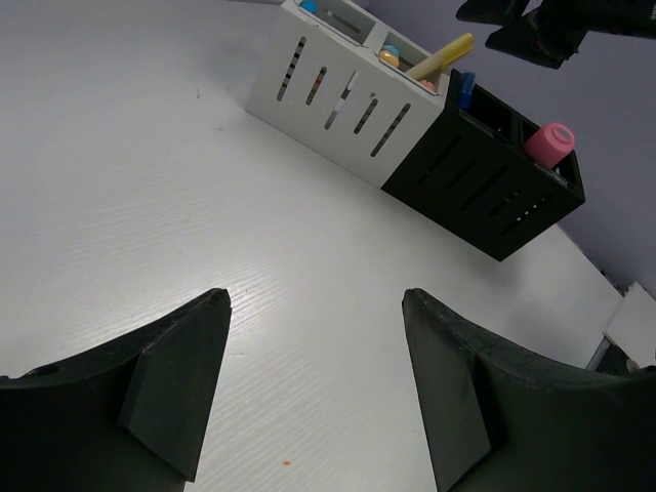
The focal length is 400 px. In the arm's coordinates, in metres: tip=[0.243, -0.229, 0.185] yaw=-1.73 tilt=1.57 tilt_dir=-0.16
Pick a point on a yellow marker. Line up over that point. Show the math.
Yellow marker: pixel (461, 46)
Going straight down, the gripper lands at: (217, 423)
Offset right in the image ≈ 0.163 m
Offset up in the image ≈ 0.360 m
Image right, in the arm's axes = (cos(yaw), sin(yaw)) = (cos(-1.73), sin(-1.73)) = (-0.159, -0.987)
Image up, in the arm's axes = (-sin(yaw), cos(yaw)) = (0.987, -0.159)
Move = offset right * image right + offset up * image up = 0.163 * (-0.159, -0.987) + 0.360 * (0.987, -0.159) = (0.329, -0.218) m
Goal = tip + move = (0.243, -0.229) + (0.329, -0.218) = (0.572, -0.447) m
Length of the move = sqrt(0.329^2 + (-0.218)^2) = 0.395 m
Lined up before moving (within 0.02 m)? 0.395 >= 0.02, so no
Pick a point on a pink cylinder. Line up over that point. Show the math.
Pink cylinder: pixel (549, 146)
Going straight down, the gripper lands at: (217, 423)
Offset right in the image ≈ 0.283 m
Offset up in the image ≈ 0.282 m
Image right, in the arm's axes = (cos(yaw), sin(yaw)) = (cos(-1.73), sin(-1.73)) = (-0.159, -0.987)
Image up, in the arm's axes = (-sin(yaw), cos(yaw)) = (0.987, -0.159)
Move = offset right * image right + offset up * image up = 0.283 * (-0.159, -0.987) + 0.282 * (0.987, -0.159) = (0.233, -0.324) m
Goal = tip + move = (0.243, -0.229) + (0.233, -0.324) = (0.476, -0.553) m
Length of the move = sqrt(0.233^2 + (-0.324)^2) = 0.399 m
Lined up before moving (within 0.02 m)? 0.399 >= 0.02, so no
